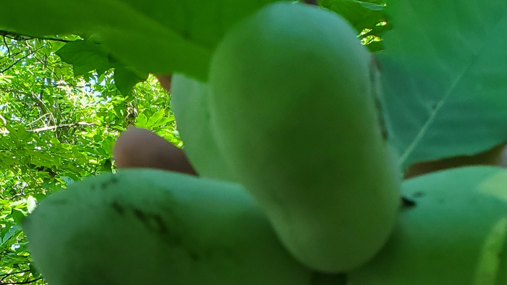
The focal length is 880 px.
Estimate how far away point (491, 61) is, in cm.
33.1
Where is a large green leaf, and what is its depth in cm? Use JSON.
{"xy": [486, 37], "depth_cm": 33.4}
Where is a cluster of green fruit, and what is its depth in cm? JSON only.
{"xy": [310, 214], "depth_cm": 25.8}
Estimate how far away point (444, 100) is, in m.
0.322
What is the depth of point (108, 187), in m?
0.267
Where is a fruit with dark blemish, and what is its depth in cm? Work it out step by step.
Position in the image: (162, 249)
Edges: (24, 225), (311, 274)
Apparent span = sqrt((311 - 24)^2 + (274 - 225)^2) = 291 px
True span ≈ 8.8 cm
Depth = focal length * true span / apparent span = 880 * 8.8 / 291 = 26.6 cm
